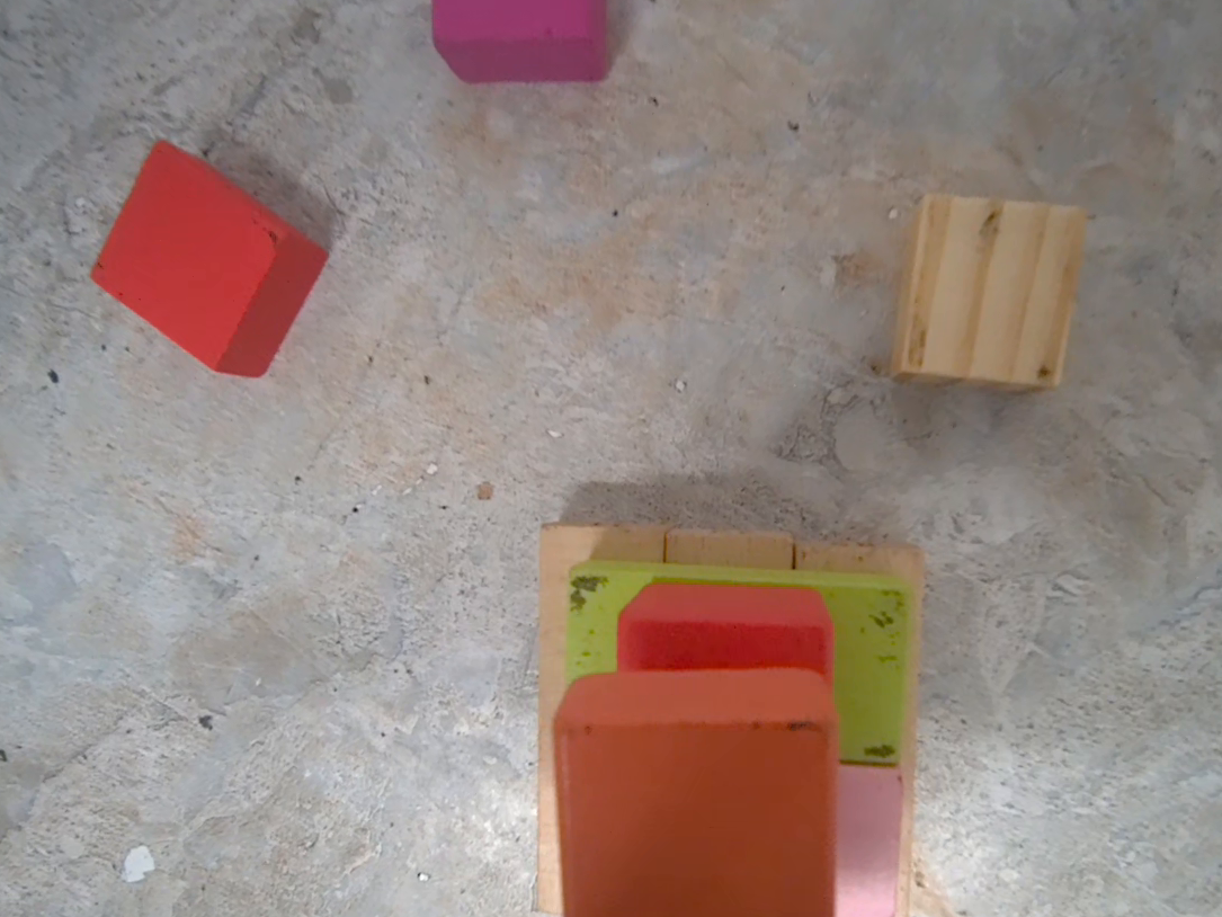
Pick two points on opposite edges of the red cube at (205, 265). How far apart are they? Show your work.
Real span ≈ 3.1 cm
Edge pixels: (159, 330), (254, 198)
Apparent span = √((254 − 159)² + (330 − 198)²) = 163 px
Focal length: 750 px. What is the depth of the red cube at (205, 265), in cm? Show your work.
Depth = focal length × real span ÷ apparent span = 750 × 3.1 ÷ 163 = 14.3 cm
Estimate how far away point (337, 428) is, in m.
0.164
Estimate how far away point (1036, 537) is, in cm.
15.7
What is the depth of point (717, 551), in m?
0.145
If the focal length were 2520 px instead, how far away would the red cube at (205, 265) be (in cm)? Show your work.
Depth = focal length × real span ÷ apparent span = 2520 × 3.1 ÷ 163 = 47.9 cm
